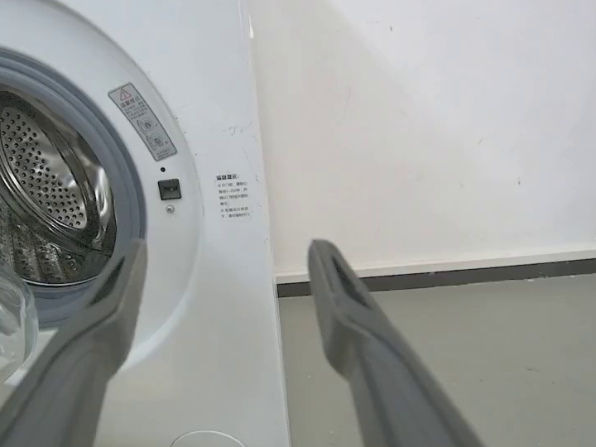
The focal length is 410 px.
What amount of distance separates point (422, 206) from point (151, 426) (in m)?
0.720

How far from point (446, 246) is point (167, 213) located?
764 mm

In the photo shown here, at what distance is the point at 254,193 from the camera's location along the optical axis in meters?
0.397

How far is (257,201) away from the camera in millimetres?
401

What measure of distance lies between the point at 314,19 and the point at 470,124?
1.254 feet

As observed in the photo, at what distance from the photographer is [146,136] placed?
387 mm

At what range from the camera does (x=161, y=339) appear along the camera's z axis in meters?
0.466

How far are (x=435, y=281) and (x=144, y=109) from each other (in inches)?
33.76

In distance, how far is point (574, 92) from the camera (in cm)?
89.3

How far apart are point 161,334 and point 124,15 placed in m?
0.343

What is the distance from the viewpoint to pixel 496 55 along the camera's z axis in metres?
0.851

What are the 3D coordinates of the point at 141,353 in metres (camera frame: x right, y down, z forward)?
(-0.190, 0.160, 0.473)

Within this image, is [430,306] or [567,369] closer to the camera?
[567,369]

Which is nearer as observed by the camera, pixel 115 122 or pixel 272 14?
pixel 115 122

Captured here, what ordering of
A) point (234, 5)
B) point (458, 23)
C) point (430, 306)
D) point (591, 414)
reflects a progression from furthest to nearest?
point (430, 306)
point (458, 23)
point (591, 414)
point (234, 5)

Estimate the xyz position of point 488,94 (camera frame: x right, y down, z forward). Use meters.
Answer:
(0.370, -0.253, 0.882)

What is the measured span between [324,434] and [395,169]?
0.552m

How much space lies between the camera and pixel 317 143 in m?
0.896

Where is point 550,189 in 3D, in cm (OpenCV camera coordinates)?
(53.3, -7.3, 97.6)

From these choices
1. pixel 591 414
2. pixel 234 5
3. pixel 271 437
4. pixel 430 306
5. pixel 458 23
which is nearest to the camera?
pixel 234 5

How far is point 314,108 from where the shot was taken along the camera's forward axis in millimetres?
866

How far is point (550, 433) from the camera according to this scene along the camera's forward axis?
687 mm

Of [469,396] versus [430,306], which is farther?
[430,306]
